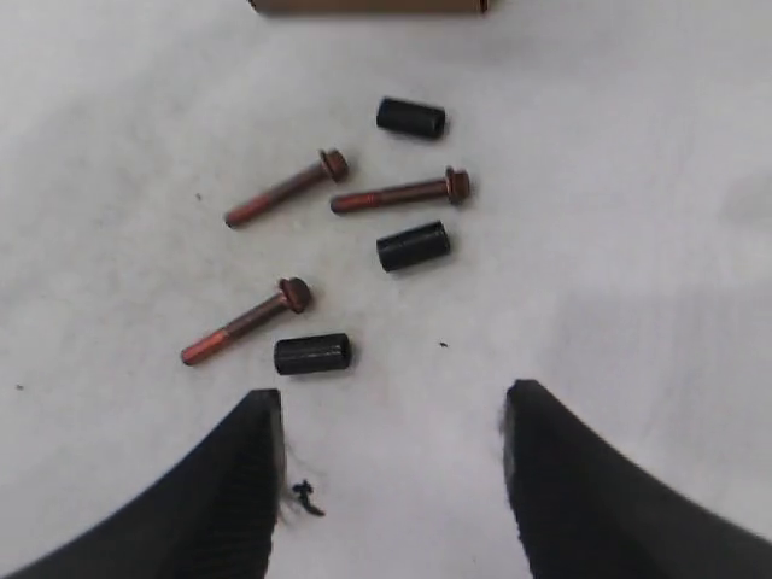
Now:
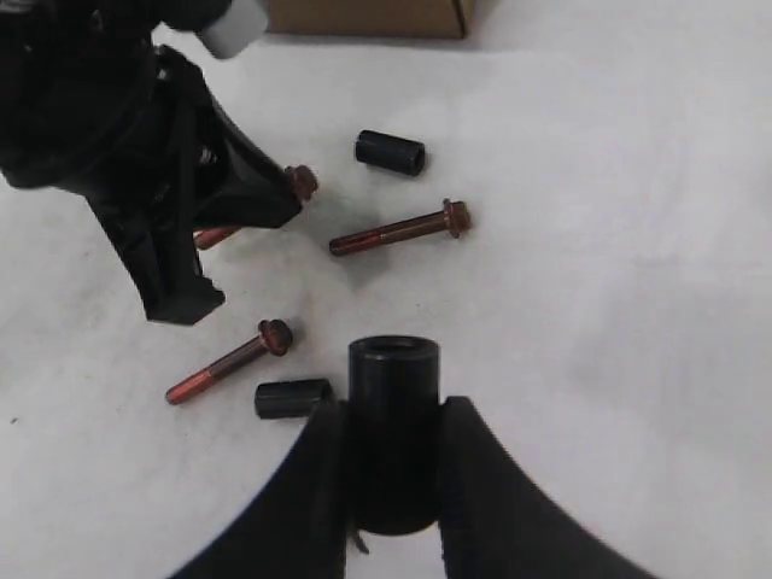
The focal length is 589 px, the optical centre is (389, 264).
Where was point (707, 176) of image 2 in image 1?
[721, 141]
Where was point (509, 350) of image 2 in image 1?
[530, 307]
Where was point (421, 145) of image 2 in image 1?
[442, 111]
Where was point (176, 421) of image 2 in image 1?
[190, 382]
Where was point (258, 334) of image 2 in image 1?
[278, 292]
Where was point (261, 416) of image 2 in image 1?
[279, 372]
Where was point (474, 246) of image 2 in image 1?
[494, 209]
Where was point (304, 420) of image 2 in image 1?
[322, 378]
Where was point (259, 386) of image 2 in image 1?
[279, 342]
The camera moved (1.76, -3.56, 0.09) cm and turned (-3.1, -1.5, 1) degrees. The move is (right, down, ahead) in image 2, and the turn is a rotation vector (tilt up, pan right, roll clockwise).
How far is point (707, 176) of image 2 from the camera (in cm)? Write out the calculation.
In image 1: (721, 141)
Lens distortion: small
With the camera's turn undone = (721, 141) rotated by (3.1, 1.5, -1) degrees = (744, 99)
Disparity in y = 99 - 176 = -77 px
Pixels from centre = 99 - 264 = -165 px
Depth = (focal length * move down - pixels from centre * move ahead) / disparity = (589 * (-3.56) - (-165) * 0.09) / (-77) = (-2096.84 - (-14.85)) / (-77) = -2081.99 / (-77) = 27.0 cm
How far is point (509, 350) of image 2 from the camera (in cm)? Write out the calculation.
In image 1: (530, 307)
Lens distortion: small
With the camera's turn undone = (530, 307) rotated by (3.1, 1.5, -1) degrees = (547, 273)
Disparity in y = 273 - 350 = -77 px
Pixels from centre = 273 - 264 = 9 px
Depth = (focal length * move down - pixels from centre * move ahead) / disparity = (589 * (-3.56) - 9 * 0.09) / (-77) = (-2096.84 - 0.81) / (-77) = -2097.65 / (-77) = 27.2 cm
